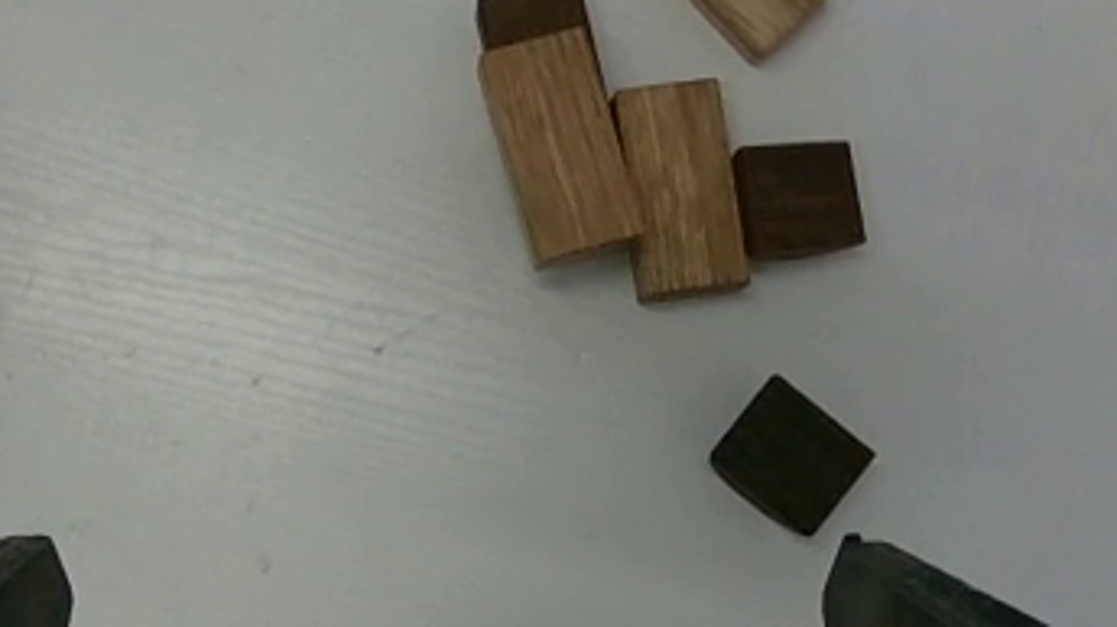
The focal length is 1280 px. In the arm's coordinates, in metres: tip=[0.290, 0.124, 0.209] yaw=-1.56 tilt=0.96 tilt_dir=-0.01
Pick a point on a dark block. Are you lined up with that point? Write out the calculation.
Dark block: at (790, 459)
Going straight down, the gripper lands at: (434, 539)
Offset right in the image ≈ 0.095 m
Offset up in the image ≈ 0.020 m
Image right, in the arm's axes = (cos(yaw), sin(yaw)) = (cos(-1.56), sin(-1.56)) = (0.011, -1.000)
Image up, in the arm's axes = (-sin(yaw), cos(yaw)) = (1.000, 0.011)
Move = offset right * image right + offset up * image up = 0.095 * (0.011, -1.000) + 0.020 * (1.000, 0.011) = (0.021, -0.095) m
New position = tip + move = (0.290, 0.124) + (0.021, -0.095) = (0.311, 0.029) m
Distance to move = sqrt(0.021^2 + (-0.095)^2) = 0.097 m
Lined up (within 0.02 m)? 0.097 >= 0.02, so no
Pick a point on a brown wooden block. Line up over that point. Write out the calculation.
Brown wooden block: at (547, 92)
Going straight down, the gripper lands at: (434, 539)
Offset right in the image ≈ 0.030 m
Offset up in the image ≈ 0.118 m
Image right, in the arm's axes = (cos(yaw), sin(yaw)) = (cos(-1.56), sin(-1.56)) = (0.011, -1.000)
Image up, in the arm's axes = (-sin(yaw), cos(yaw)) = (1.000, 0.011)
Move = offset right * image right + offset up * image up = 0.030 * (0.011, -1.000) + 0.118 * (1.000, 0.011) = (0.118, -0.029) m
New position = tip + move = (0.290, 0.124) + (0.118, -0.029) = (0.408, 0.095) m
Distance to move = sqrt(0.118^2 + (-0.029)^2) = 0.122 m
Already lined up (within 0.02 m)? 0.122 >= 0.02, so no
